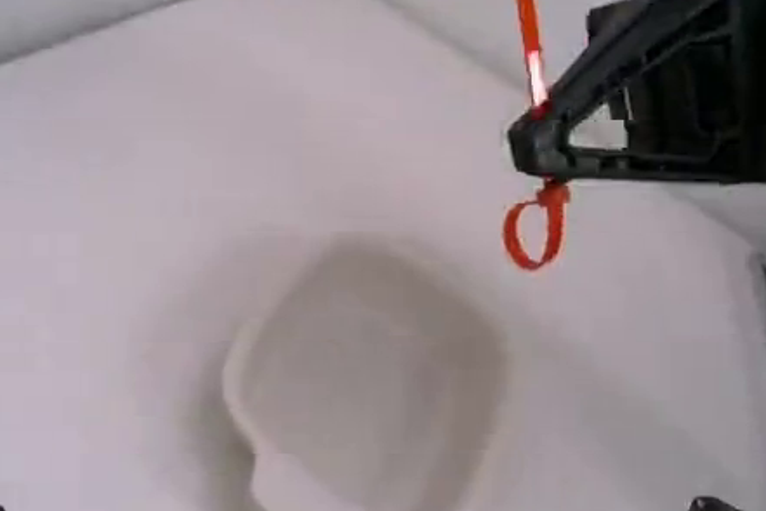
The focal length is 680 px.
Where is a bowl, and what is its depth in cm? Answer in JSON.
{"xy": [365, 397], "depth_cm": 39.3}
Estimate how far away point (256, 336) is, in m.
0.340
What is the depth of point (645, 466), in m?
0.467
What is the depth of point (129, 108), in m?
0.489
